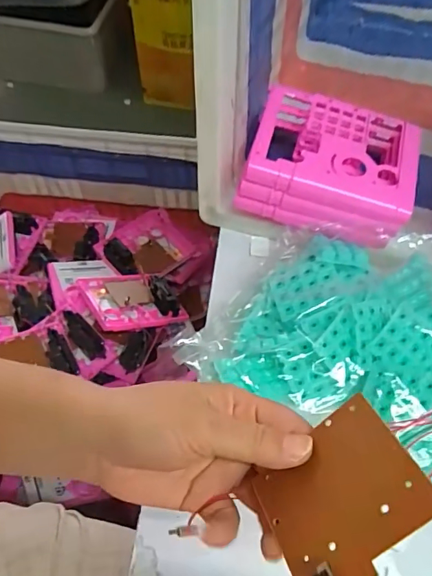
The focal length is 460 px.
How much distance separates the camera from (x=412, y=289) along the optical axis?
450mm

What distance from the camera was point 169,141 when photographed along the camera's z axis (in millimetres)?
1033

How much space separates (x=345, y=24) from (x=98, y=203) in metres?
0.647

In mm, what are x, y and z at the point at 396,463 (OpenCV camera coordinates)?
(76, 74, 183)

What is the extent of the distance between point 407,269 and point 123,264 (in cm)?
60.0

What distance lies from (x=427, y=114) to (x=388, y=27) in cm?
15.9

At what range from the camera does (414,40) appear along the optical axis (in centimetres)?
74.9

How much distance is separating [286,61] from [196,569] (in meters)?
0.623

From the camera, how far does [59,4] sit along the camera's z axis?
166.1 cm

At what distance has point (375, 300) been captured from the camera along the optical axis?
1.357ft

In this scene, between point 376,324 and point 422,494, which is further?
point 376,324

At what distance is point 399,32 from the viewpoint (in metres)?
0.746

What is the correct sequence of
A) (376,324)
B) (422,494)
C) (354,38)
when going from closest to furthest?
(422,494)
(376,324)
(354,38)

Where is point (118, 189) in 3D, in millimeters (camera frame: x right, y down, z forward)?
(-224, -205, 1143)

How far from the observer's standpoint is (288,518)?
199 millimetres

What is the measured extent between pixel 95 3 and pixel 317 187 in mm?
1465

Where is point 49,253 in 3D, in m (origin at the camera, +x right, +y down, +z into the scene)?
(-0.335, -0.054, 0.970)

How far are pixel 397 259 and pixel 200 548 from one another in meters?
0.343

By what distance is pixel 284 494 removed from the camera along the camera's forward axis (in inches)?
8.21

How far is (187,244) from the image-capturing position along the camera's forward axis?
1022 millimetres

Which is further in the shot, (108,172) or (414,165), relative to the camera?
(108,172)

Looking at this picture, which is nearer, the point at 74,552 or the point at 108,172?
the point at 74,552

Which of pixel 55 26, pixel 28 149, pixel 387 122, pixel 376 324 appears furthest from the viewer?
pixel 55 26
